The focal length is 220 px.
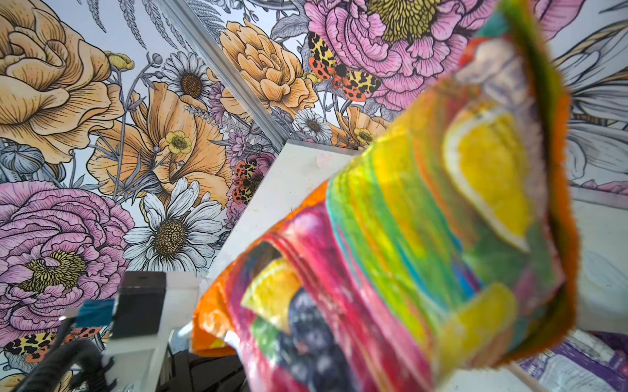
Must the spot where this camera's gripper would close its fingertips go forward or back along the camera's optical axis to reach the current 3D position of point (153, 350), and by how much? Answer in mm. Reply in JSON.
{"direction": "forward", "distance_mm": 48}

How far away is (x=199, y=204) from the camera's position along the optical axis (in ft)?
2.211

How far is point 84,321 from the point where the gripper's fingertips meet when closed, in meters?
0.135

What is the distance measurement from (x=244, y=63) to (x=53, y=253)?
59.3 cm

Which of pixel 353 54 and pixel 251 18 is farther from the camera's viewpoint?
pixel 251 18

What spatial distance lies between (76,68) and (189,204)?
349mm

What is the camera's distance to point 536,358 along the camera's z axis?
28.0 cm

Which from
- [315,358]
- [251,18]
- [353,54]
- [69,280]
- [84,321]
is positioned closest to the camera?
[315,358]

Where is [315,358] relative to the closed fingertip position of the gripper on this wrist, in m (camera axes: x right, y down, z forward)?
(0.003, -0.012, -0.034)

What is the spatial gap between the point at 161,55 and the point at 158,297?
59.3 cm

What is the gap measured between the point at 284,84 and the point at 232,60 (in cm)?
16.6

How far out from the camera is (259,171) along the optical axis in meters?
0.807

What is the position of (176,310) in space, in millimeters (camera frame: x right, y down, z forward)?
(-86, 63, 144)

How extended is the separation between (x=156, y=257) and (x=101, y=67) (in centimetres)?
44.0

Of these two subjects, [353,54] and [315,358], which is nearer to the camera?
[315,358]

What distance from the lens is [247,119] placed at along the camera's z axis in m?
0.714

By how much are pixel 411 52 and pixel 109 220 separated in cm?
70.4

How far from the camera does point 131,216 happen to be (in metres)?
0.558

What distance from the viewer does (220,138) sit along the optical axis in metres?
0.667

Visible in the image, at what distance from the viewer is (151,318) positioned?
0.137 meters

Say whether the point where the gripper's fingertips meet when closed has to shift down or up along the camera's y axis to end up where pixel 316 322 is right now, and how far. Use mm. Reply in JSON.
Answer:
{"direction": "up", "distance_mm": 20}

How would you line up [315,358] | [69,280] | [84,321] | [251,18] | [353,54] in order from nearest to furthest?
[315,358]
[84,321]
[353,54]
[251,18]
[69,280]

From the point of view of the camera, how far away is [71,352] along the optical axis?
0.356 ft

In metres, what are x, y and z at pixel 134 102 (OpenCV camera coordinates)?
(-0.395, -0.227, 0.502)

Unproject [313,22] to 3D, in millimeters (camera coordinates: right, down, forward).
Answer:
(9, -293, 372)

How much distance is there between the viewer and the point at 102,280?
549 mm

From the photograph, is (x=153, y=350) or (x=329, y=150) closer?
(x=153, y=350)
